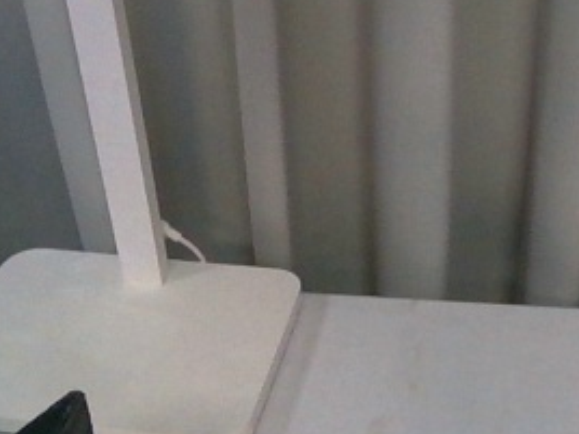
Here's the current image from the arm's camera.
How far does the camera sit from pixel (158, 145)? Approx. 66 cm.
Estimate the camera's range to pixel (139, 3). Approx. 60 cm.
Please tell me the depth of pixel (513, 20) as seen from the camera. Approx. 55 cm.
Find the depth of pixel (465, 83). Approx. 57 cm.
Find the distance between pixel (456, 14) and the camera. Approx. 55 cm.
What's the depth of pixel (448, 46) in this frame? Approx. 54 cm.
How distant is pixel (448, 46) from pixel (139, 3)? Approx. 22 cm.
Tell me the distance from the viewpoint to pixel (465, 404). Approx. 51 cm.
